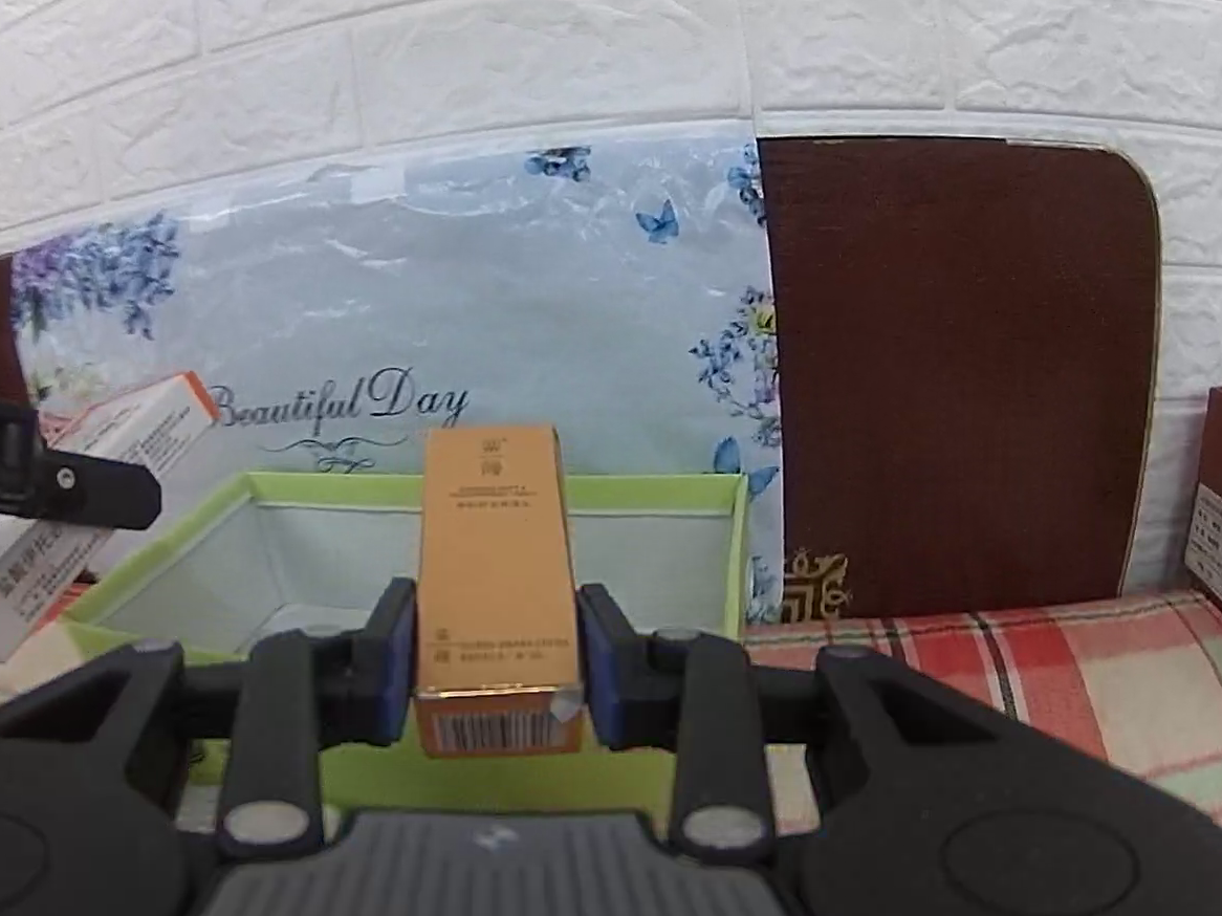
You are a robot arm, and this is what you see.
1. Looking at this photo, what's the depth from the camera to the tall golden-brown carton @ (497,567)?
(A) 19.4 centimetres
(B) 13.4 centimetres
B
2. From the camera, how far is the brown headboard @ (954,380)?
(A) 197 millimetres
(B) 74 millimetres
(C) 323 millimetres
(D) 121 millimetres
C
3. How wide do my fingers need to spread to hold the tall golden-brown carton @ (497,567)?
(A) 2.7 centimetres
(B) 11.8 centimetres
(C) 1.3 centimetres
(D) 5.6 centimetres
A
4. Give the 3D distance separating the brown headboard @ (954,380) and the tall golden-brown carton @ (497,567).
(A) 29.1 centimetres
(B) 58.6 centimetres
A
